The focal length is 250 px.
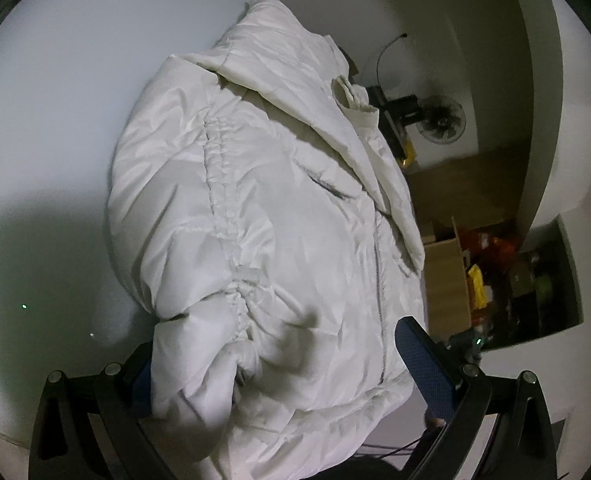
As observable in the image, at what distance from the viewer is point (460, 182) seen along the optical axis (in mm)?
1884

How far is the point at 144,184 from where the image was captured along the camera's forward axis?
97mm

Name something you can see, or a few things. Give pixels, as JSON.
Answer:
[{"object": "pale counter", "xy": [51, 138]}, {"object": "white jacket", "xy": [266, 217]}]

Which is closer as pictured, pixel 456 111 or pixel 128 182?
pixel 128 182

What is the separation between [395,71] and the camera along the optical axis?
1.446 m

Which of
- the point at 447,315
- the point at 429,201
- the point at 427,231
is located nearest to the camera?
the point at 447,315

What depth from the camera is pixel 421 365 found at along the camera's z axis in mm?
77

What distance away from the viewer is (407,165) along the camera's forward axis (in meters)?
1.834

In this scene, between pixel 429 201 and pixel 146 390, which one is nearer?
pixel 146 390

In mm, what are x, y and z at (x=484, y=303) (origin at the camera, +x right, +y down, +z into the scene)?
(1276, 417, 1245)

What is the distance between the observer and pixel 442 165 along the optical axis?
205.9 centimetres

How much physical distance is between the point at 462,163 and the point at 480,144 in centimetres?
30.9

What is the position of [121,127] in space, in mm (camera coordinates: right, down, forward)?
(-89, -59, 93)

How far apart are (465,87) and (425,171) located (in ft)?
3.251

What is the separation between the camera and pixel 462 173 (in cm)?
189.9

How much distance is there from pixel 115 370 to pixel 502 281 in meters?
2.187

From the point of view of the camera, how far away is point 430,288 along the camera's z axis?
1.479m

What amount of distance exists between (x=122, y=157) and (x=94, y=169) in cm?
1.5
